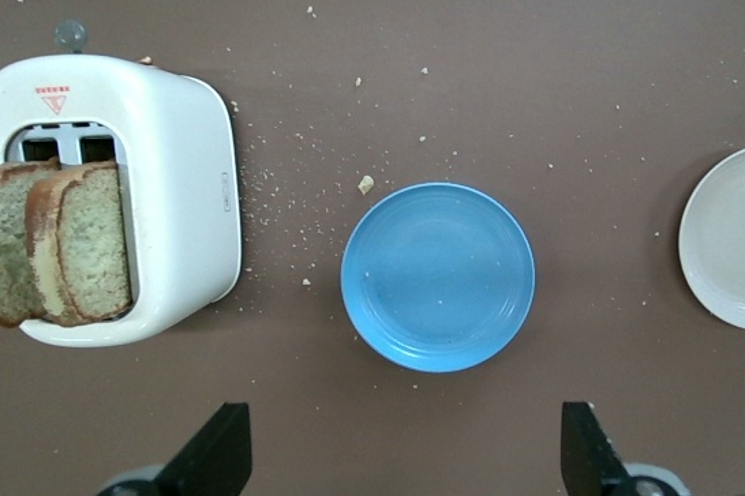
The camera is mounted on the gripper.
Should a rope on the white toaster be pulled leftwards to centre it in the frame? no
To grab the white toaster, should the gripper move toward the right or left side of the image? left
